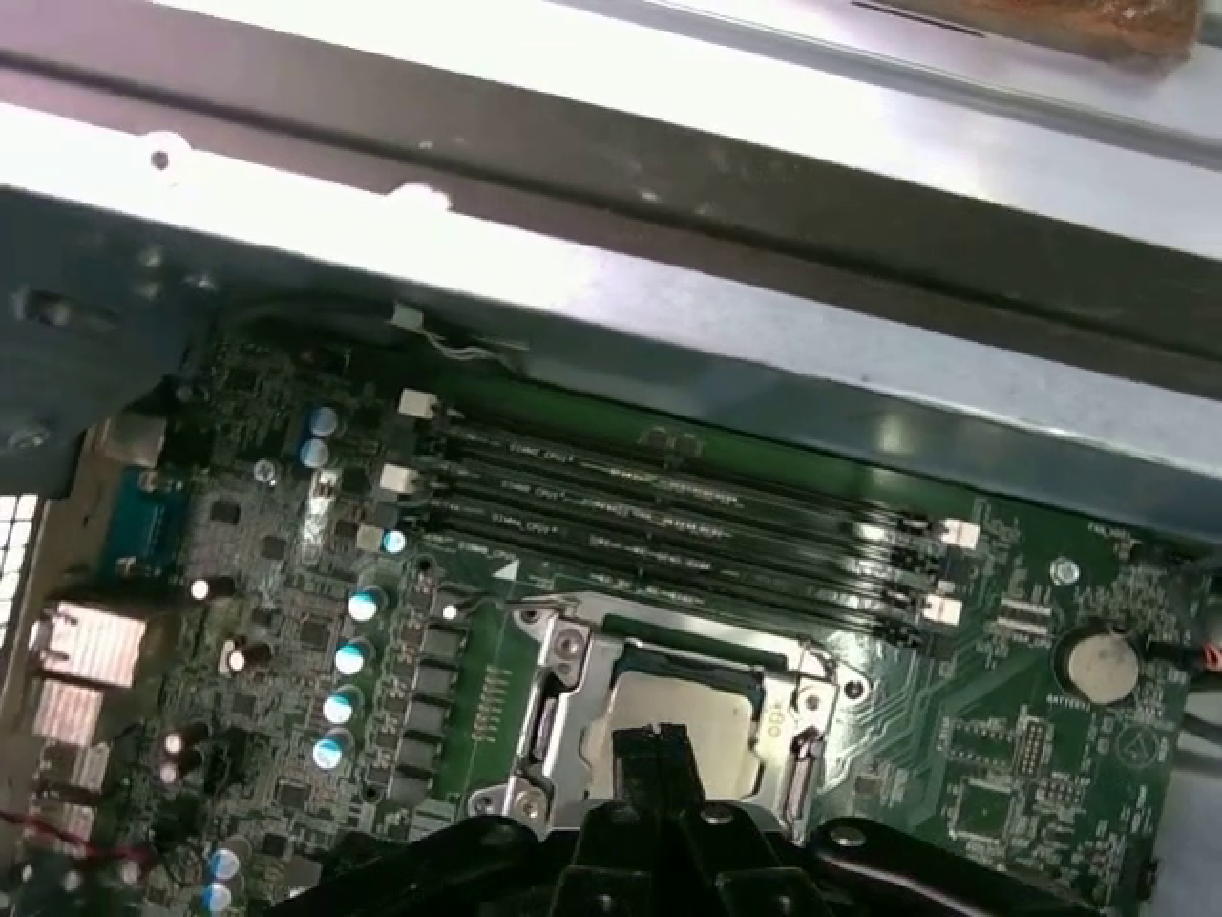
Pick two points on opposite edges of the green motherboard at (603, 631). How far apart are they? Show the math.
True size ≈ 28.5 cm
Edges: (187, 625), (1187, 640)
Apparent size = √((1187 - 187)² + (640 - 625)²) = 1000 px
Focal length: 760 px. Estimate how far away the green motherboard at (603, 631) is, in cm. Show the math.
Depth = focal length × true size / apparent size = 760 × 28.5 / 1000 = 21.7 cm
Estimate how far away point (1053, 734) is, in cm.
21.5
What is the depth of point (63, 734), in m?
0.184
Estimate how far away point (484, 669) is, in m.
0.213
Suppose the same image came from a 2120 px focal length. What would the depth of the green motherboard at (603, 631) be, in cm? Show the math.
Depth = focal length × true size / apparent size = 2120 × 28.5 / 1000 = 60.4 cm
